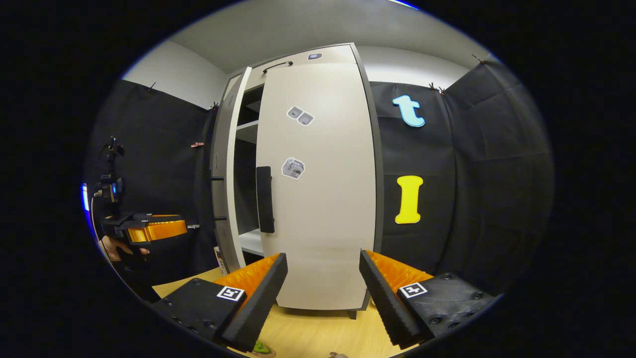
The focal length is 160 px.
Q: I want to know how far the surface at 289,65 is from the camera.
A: 397 millimetres
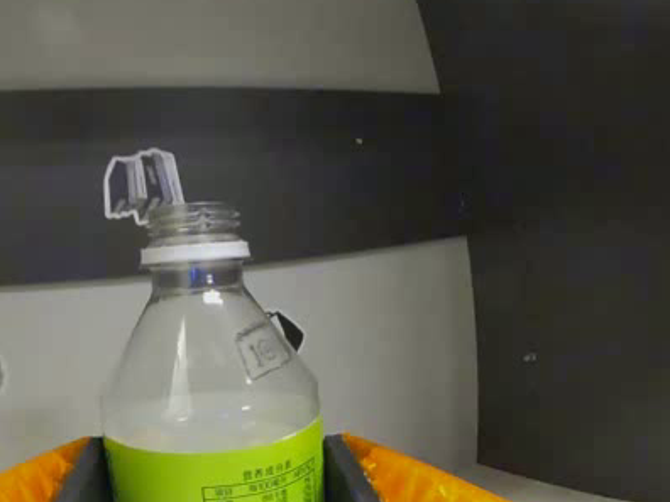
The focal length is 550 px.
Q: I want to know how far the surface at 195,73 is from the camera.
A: 298 millimetres
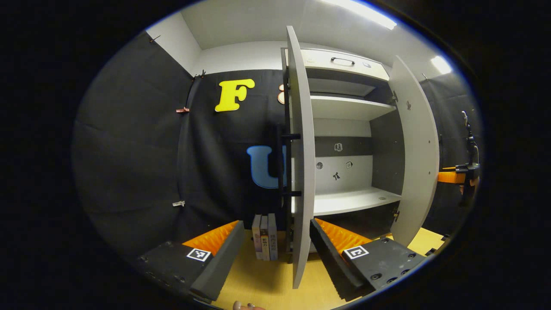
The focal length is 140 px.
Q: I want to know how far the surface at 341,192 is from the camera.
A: 640 millimetres
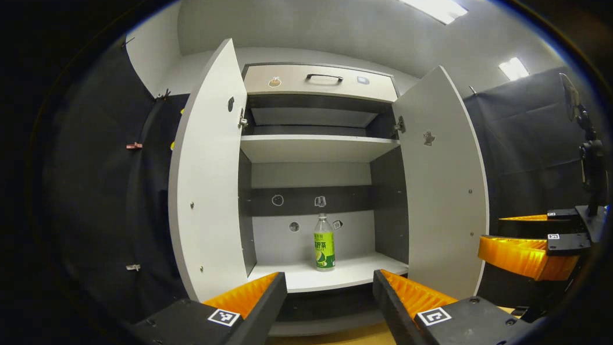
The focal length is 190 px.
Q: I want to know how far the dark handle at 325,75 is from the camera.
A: 547 millimetres
